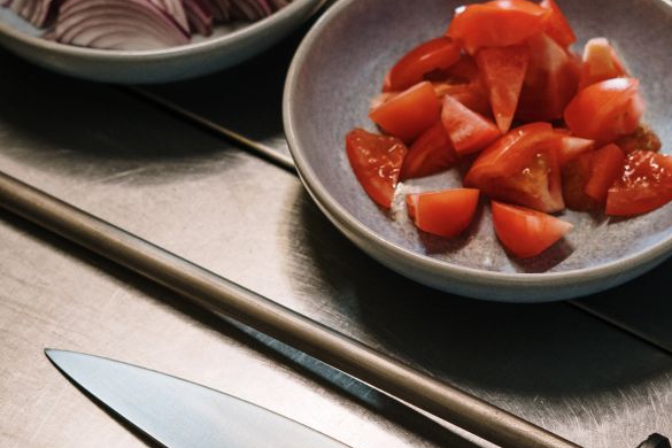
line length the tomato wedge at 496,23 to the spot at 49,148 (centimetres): 20.5
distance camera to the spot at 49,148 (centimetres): 63.2
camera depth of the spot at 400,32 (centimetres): 66.3
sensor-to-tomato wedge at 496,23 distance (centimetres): 60.0
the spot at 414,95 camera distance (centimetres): 60.6
